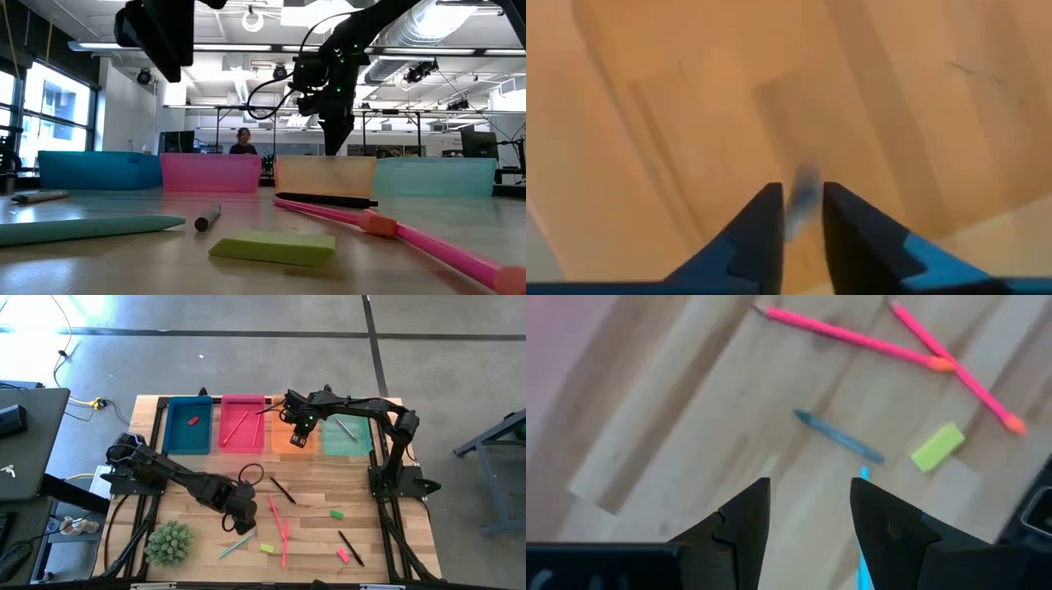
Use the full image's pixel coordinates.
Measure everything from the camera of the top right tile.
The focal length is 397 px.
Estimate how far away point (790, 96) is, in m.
0.171
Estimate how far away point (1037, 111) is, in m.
0.172
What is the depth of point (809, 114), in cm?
17.3
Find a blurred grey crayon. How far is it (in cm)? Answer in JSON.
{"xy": [801, 198], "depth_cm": 17.9}
